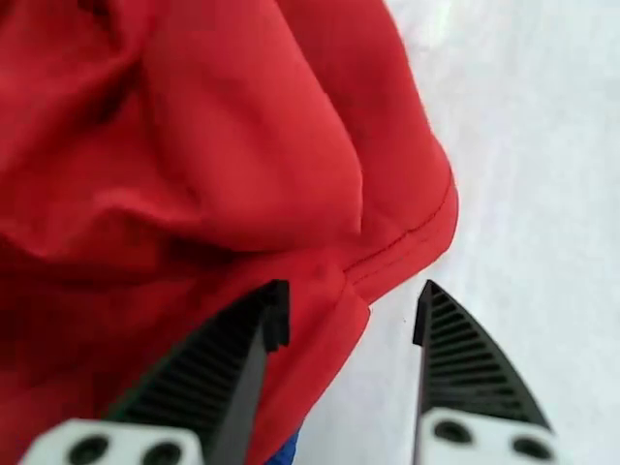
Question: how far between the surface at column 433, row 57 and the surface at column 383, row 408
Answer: about 13.2 centimetres

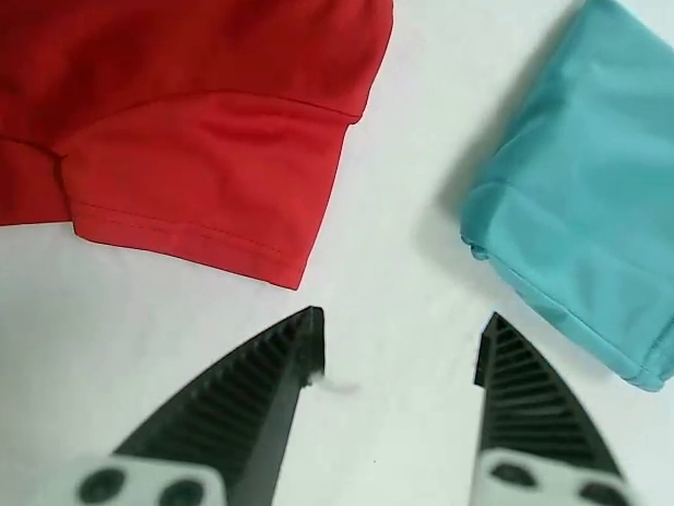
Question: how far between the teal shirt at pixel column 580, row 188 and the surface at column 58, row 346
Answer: about 25.9 centimetres

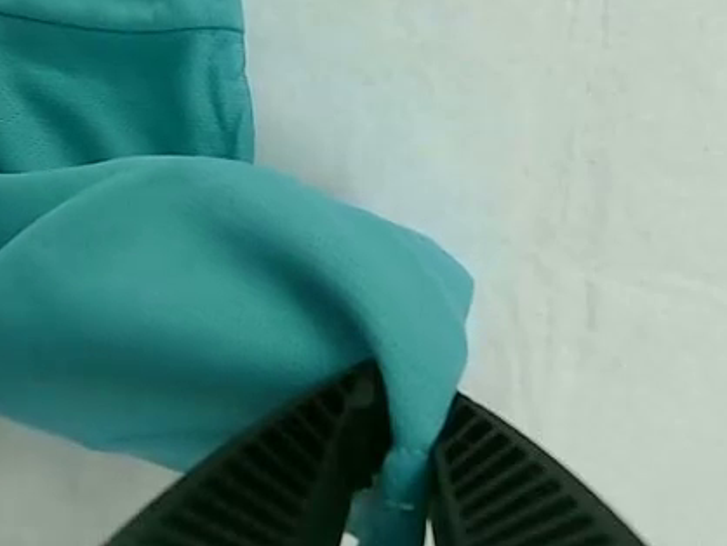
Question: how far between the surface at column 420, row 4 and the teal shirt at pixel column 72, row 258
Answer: about 13.0 centimetres

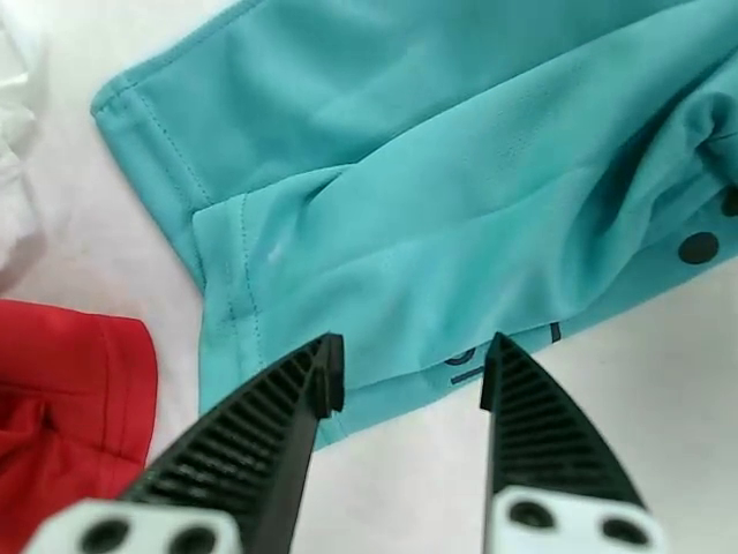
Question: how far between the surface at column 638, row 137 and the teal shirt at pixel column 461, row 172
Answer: about 5.4 centimetres

